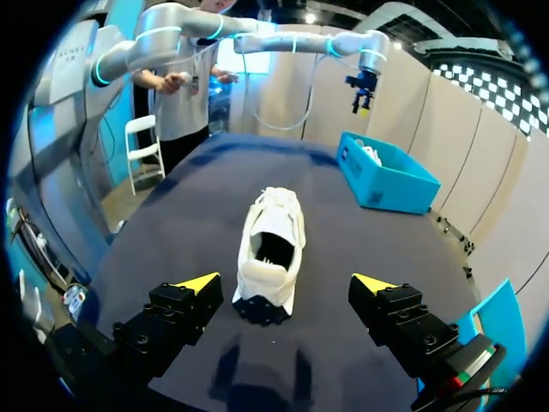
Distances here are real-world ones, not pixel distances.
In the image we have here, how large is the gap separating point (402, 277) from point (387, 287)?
1.114 feet

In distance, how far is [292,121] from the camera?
1.87 m

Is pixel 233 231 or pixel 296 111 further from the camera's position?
pixel 296 111

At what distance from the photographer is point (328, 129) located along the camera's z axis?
5.906ft

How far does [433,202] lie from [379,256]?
8.017 ft

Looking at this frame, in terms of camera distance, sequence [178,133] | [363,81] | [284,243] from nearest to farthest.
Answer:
[284,243] → [363,81] → [178,133]

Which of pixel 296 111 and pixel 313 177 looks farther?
pixel 296 111

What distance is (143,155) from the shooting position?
142.0 cm

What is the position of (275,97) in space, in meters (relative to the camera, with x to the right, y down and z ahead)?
(-0.121, -1.269, 1.729)

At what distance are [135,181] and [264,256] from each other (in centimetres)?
237.5

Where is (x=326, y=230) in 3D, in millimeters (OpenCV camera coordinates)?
(94, 45, 418)

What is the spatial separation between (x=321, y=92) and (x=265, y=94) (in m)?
0.62

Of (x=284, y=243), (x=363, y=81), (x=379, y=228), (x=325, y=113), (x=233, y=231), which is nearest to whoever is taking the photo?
(x=284, y=243)

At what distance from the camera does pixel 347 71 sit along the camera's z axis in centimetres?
135.5

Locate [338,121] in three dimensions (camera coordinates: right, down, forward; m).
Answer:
(0.555, -0.963, 1.715)

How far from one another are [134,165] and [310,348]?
2.83 m

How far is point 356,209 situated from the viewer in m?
0.51

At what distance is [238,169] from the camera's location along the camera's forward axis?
0.60 m

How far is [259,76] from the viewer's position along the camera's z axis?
160.2 cm

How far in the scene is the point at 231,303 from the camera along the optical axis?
0.833 ft

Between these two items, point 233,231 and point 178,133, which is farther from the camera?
point 178,133

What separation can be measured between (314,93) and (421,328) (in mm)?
2037

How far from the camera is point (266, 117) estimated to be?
190.6 centimetres
